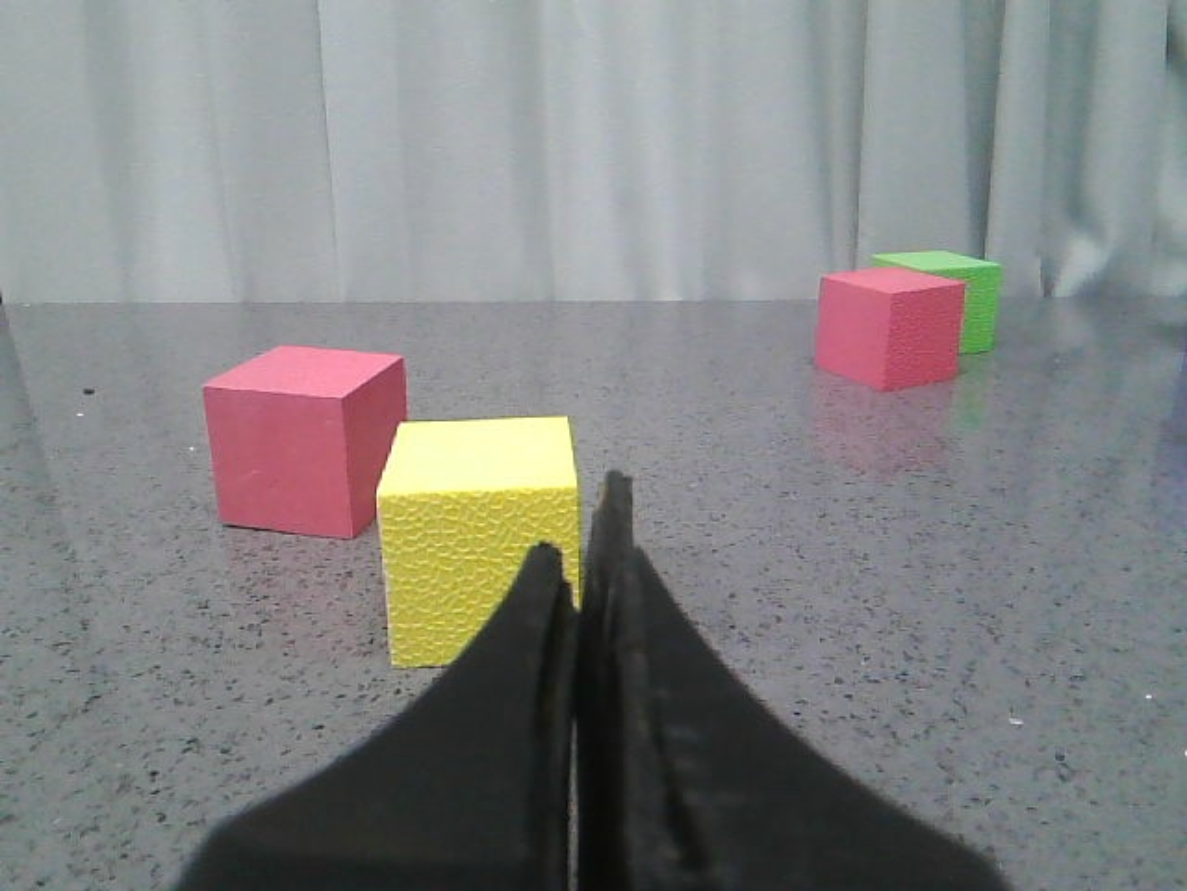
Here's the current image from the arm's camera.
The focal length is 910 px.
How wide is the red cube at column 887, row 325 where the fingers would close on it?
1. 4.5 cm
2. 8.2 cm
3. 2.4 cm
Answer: 2.
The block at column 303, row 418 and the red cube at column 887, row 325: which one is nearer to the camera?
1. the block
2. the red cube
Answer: 1.
